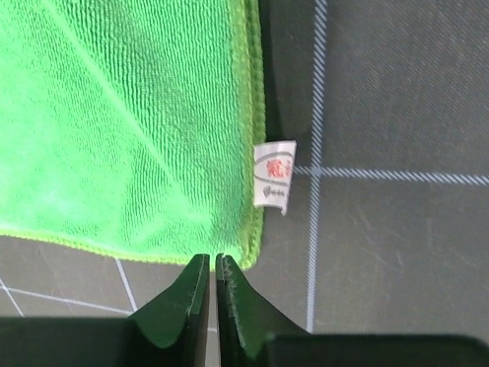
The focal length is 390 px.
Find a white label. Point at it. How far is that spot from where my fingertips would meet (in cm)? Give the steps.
Where the fingertips would meet: pixel (211, 263), depth ≈ 14.9 cm
White label: pixel (274, 157), depth ≈ 14.2 cm
Forward = object depth − fingertip depth = 14.2 − 14.9 = -0.7 cm
Right of the fingertips ≈ 2.3 cm
Down from the fingertips ≈ -4.0 cm
Distance = √(forward² + right² + down²) = √((-0.7)² + 2.3² + (-4.0)²) = 4.7 cm
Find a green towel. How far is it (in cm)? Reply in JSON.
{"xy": [82, 113], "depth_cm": 14.7}
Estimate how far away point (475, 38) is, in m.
0.104
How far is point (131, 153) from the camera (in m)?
0.149
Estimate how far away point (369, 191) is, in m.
0.141
